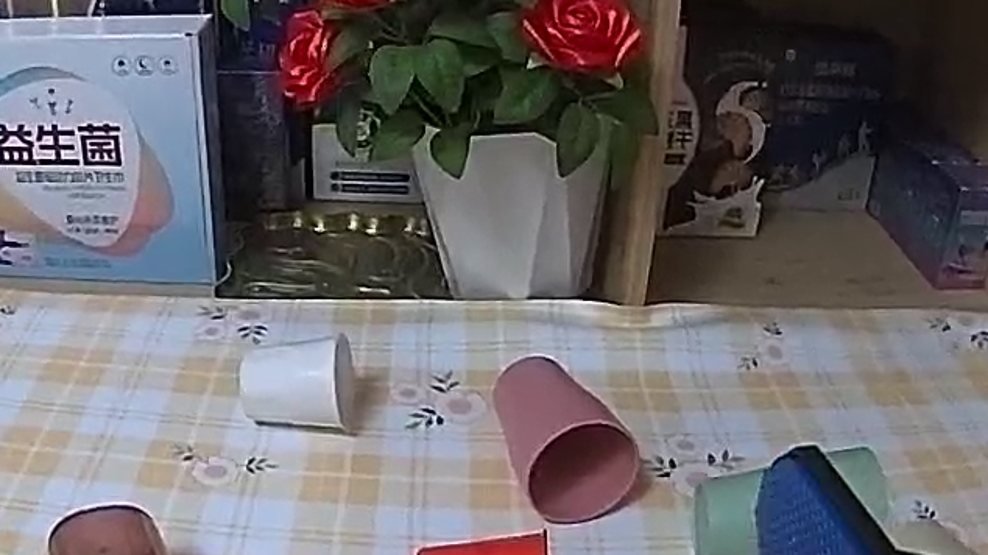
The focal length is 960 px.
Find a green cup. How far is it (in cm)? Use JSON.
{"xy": [730, 501], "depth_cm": 49.3}
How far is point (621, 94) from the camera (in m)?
0.67
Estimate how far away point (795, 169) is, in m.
1.01
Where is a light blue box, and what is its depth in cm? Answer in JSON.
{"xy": [63, 136], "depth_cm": 83.5}
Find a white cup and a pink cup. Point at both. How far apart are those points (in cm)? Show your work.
White cup: at (289, 382), depth ≈ 62.3 cm
Pink cup: at (574, 459), depth ≈ 59.3 cm
Difference across the image ≈ 19.1 cm
Depth difference = 62.3 − 59.3 = 3.0 cm
Distance = √(difference across the image² + depth difference²) = √(19.1² + 3.0²) = 19.3 cm
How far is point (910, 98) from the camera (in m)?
1.01
